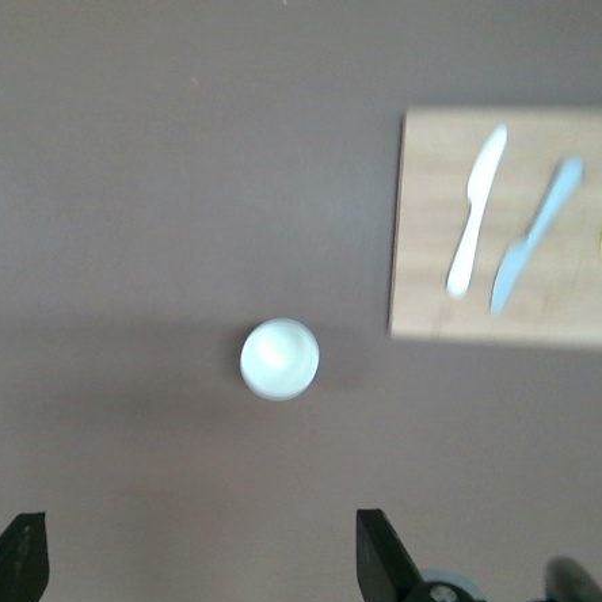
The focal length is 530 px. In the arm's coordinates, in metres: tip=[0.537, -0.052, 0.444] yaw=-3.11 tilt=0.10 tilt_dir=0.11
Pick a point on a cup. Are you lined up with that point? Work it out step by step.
Cup: pixel (281, 357)
Spot straight below the gripper: (261, 336)
Error right in the picture ≈ 0.021 m
Error up in the picture ≈ -0.023 m
Picture right, in the arm's axes = (cos(yaw), sin(yaw)) = (cos(-3.11), sin(-3.11)) = (-1.000, -0.032)
Picture up, in the arm's axes = (-sin(yaw), cos(yaw)) = (0.032, -1.000)
Move = error right * picture right + error up * picture up = 0.021 * (-1.000, -0.032) + (-0.023) * (0.032, -1.000) = (-0.022, 0.022) m
Goal = tip + move = (0.537, -0.052) + (-0.022, 0.022) = (0.515, -0.030) m
Length of the move = sqrt((-0.022)^2 + 0.022^2) = 0.031 m
Lined up (within 0.02 m)? 0.031 >= 0.02, so no
